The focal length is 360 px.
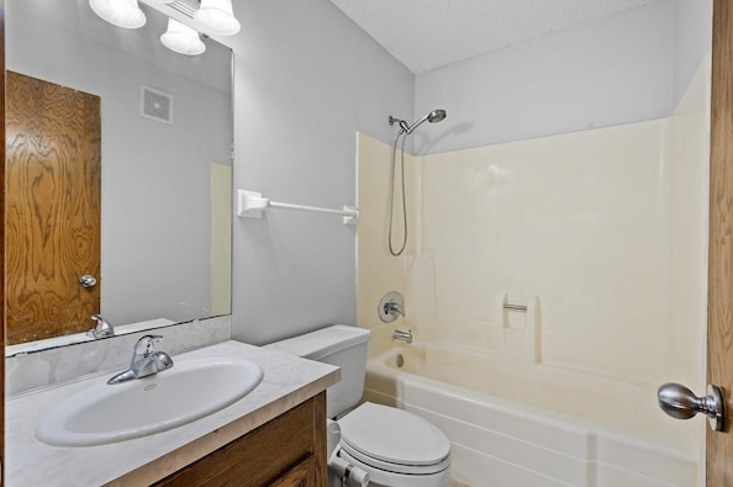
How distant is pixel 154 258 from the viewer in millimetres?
1192

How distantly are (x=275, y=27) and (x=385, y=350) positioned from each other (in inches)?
72.1

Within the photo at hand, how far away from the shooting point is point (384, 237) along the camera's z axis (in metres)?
2.28

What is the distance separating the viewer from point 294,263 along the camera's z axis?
65.4 inches

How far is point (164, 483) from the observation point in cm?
64

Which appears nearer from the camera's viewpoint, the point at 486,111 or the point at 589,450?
the point at 589,450

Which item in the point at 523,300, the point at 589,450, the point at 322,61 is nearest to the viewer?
the point at 589,450

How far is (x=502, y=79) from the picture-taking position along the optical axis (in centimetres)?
228

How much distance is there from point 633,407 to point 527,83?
191cm

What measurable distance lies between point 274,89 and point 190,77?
368mm

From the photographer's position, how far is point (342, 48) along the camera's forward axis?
1945 mm

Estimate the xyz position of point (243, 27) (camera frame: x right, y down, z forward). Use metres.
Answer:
(-0.49, -0.86, 1.42)

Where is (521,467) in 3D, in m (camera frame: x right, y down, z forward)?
(0.68, 0.98, 1.57)

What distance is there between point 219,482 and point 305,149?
1.36 metres

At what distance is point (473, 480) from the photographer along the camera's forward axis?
1689 millimetres

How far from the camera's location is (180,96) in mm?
1253

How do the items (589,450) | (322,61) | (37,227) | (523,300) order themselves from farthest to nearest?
(523,300) > (322,61) > (589,450) > (37,227)

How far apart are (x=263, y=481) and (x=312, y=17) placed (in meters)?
1.89

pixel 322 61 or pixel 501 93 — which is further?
pixel 501 93

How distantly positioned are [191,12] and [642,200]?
7.30 ft

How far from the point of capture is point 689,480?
1271 millimetres

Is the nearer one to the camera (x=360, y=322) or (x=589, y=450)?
(x=589, y=450)

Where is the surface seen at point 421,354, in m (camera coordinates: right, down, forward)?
(0.38, 0.76, 2.46)
